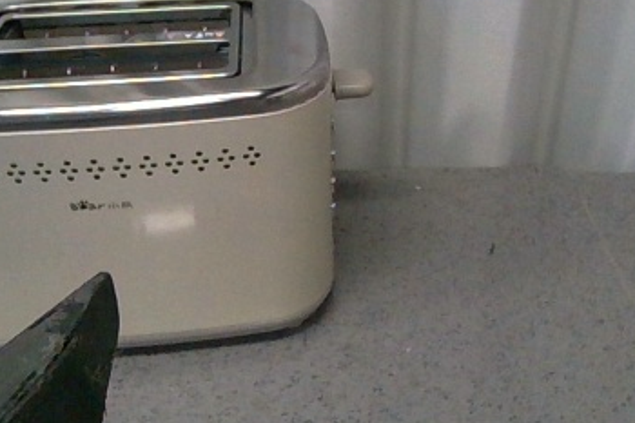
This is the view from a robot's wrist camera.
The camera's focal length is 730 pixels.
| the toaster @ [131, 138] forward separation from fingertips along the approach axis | 235mm. |
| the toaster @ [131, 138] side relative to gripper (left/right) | Left. |
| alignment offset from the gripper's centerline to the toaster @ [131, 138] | 114mm left; 115mm down. |
